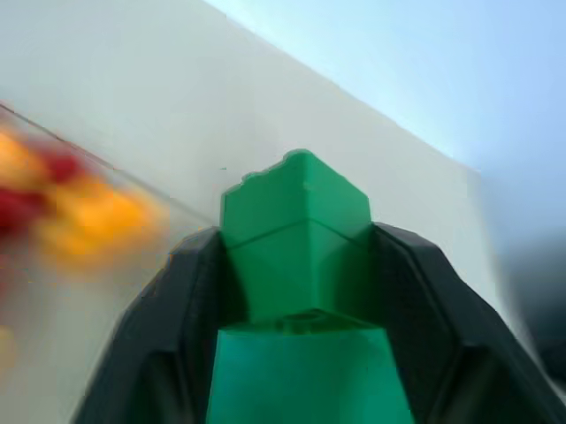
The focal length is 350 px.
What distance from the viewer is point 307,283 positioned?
72 millimetres

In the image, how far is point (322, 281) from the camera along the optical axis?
73 millimetres

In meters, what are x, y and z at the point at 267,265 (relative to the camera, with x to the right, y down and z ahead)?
(-0.002, 0.012, 0.079)

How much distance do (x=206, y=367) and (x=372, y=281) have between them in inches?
1.73

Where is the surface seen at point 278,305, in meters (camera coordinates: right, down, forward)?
(0.000, 0.020, 0.074)

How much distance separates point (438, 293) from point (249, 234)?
0.144ft

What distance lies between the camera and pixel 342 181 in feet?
0.305

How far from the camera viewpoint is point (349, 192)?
94mm

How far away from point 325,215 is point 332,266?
0.012m

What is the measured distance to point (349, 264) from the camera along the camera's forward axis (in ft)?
0.269

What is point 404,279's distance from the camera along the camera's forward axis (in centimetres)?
7.3

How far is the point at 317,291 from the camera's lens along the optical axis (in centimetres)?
7.1

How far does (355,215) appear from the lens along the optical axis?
0.298ft

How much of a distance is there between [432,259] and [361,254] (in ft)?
0.063

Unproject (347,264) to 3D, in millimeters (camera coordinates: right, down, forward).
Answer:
(16, 12, 81)

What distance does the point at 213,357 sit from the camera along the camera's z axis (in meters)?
0.081
